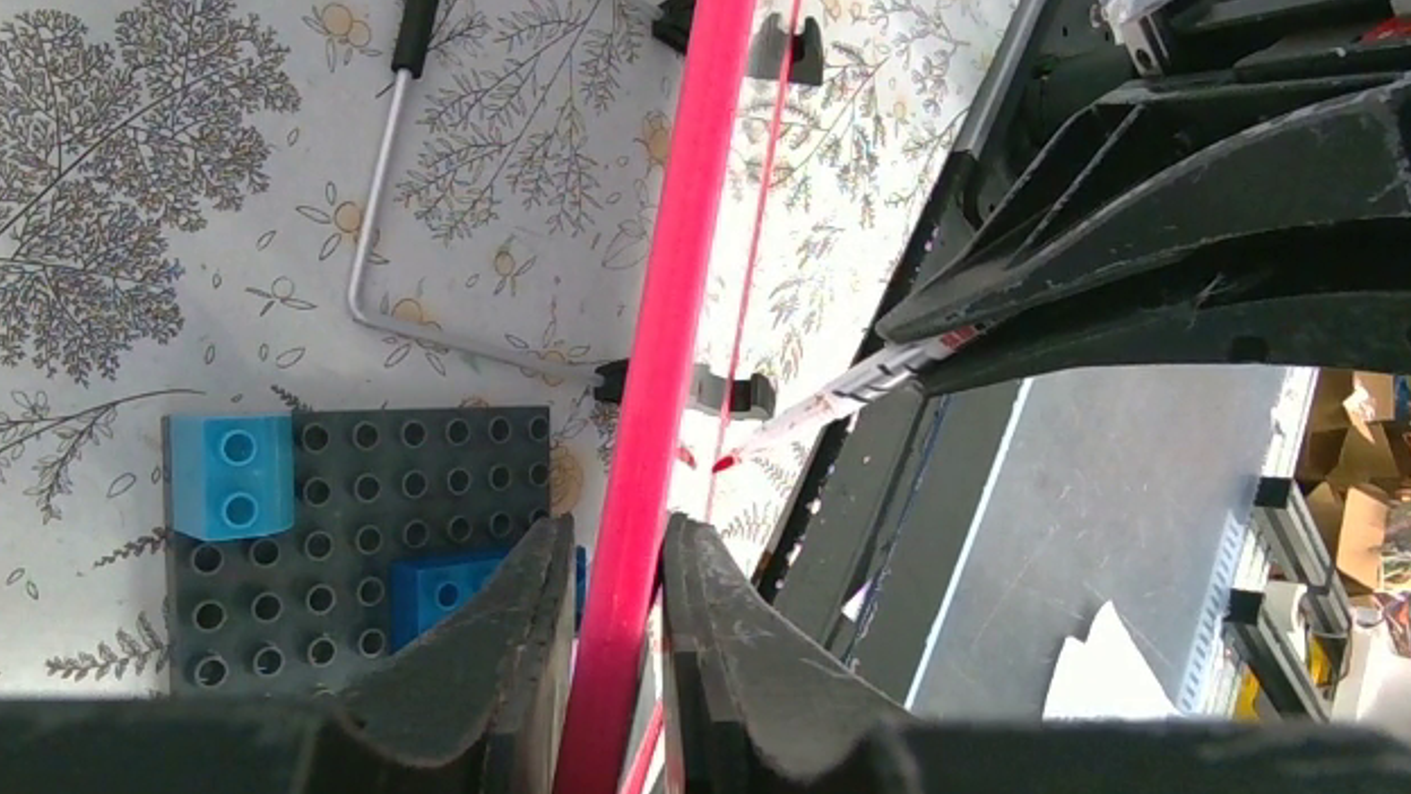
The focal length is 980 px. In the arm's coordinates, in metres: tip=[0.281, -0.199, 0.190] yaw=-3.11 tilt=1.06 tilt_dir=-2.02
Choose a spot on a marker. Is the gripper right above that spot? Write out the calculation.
Marker: at (871, 378)
Going straight down, the gripper lands at: (290, 494)
Error right in the image ≈ 0.111 m
Error up in the image ≈ 0.032 m
Image right, in the arm's axes = (cos(yaw), sin(yaw)) = (cos(-3.11), sin(-3.11)) = (-1.000, -0.032)
Image up, in the arm's axes = (-sin(yaw), cos(yaw)) = (0.032, -1.000)
Move = error right × image right + error up × image up = 0.111 × (-1.000, -0.032) + 0.032 × (0.032, -1.000) = (-0.110, -0.036) m
Target = tip + move = (0.281, -0.199) + (-0.110, -0.036) = (0.171, -0.235) m
Distance to move = √((-0.110)² + (-0.036)²) = 0.116 m
Lined up (within 0.02 m)? 0.116 ≥ 0.02, so no
